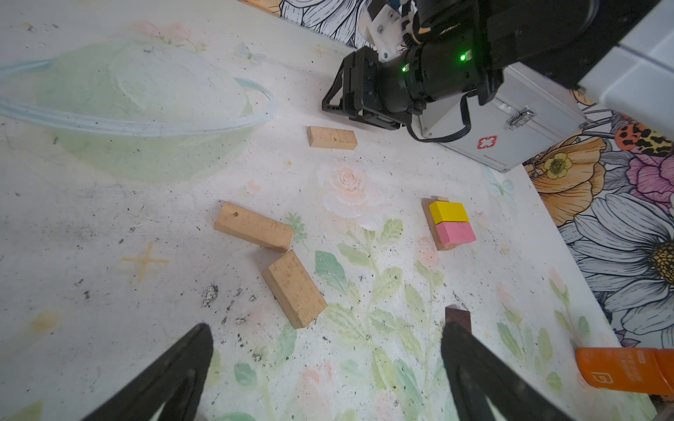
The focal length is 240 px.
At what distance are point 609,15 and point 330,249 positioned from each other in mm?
271

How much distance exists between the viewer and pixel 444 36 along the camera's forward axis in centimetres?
22.1

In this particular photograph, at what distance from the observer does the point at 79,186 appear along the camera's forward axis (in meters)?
0.205

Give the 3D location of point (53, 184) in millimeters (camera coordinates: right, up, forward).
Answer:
(-229, 14, 197)

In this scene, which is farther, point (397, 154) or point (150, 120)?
point (397, 154)

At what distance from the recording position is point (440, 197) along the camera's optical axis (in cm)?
41.2

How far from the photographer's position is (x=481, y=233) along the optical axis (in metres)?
0.423

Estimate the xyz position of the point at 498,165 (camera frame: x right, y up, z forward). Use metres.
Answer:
(0.385, 0.078, 0.536)

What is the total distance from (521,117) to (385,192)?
293 mm

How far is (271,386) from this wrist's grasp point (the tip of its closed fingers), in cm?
15.2

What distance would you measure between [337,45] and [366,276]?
1.443 ft

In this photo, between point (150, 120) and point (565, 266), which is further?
point (565, 266)

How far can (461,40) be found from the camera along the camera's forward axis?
20.7 cm

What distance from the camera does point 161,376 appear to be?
67mm

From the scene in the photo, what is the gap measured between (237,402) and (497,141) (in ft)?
1.867

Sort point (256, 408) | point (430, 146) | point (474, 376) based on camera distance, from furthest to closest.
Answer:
point (430, 146)
point (256, 408)
point (474, 376)

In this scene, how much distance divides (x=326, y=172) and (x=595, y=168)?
68.8 cm

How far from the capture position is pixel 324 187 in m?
0.317

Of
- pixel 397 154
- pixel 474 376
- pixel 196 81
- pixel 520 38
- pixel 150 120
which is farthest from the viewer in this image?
pixel 397 154

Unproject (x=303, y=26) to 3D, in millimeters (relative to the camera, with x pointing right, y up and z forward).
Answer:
(-52, 347, 499)

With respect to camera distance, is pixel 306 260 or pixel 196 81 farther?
pixel 196 81

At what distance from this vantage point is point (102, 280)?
185 mm

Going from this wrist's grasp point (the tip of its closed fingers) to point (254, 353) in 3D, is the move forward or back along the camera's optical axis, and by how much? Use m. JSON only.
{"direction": "forward", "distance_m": 0.112}

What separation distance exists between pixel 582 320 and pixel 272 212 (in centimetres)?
59.4

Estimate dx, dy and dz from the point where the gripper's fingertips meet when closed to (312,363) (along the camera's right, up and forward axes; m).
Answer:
(-0.015, -0.090, 0.128)

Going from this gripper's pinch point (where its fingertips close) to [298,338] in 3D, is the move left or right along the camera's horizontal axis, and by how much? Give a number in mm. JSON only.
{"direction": "left", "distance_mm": 28}

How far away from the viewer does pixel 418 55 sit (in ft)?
0.801
